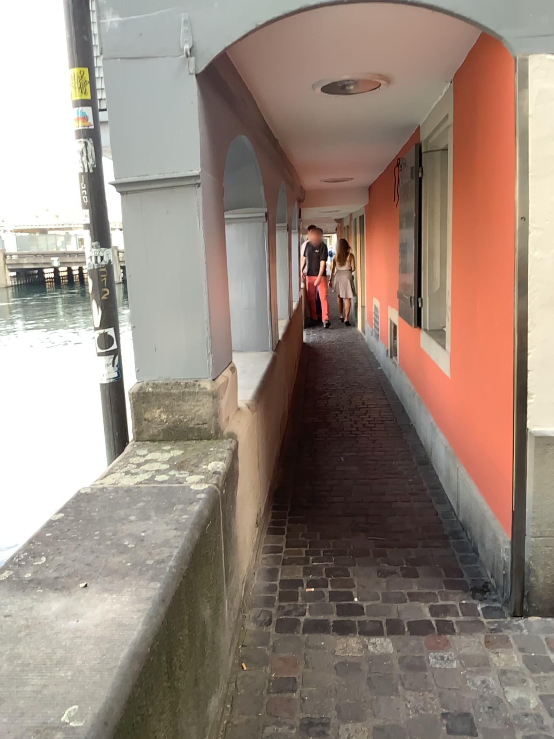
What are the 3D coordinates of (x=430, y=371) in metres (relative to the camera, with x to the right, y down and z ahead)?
(1.01, 0.01, 4.20)

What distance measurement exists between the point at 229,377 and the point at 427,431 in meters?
2.04

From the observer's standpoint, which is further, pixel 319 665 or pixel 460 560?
pixel 460 560

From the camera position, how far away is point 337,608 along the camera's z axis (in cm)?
247

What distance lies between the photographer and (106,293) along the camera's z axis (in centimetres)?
249

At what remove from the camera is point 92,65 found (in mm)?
2351

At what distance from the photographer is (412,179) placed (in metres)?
4.53

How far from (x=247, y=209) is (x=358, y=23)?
184 cm

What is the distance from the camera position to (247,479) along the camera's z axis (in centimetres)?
277

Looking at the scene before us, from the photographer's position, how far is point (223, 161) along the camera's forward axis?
10.9 ft

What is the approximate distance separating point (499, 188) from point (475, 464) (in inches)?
48.2

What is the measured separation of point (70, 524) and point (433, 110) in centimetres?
305

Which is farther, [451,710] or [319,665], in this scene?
[319,665]

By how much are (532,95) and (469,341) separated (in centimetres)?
114

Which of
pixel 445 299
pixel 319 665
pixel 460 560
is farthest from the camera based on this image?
pixel 445 299

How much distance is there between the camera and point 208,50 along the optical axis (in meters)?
2.20

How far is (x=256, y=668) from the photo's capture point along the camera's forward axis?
7.05 ft

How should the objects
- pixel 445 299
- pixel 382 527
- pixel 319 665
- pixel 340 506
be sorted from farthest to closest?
pixel 445 299 > pixel 340 506 > pixel 382 527 > pixel 319 665

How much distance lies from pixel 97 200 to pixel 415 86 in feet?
5.88

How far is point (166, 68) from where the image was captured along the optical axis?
2.21 m

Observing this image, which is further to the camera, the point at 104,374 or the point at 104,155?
the point at 104,374

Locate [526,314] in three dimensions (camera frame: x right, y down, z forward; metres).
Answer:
(0.87, -0.19, 2.23)

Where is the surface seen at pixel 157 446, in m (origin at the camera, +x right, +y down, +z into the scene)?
(-0.44, 0.28, 2.36)
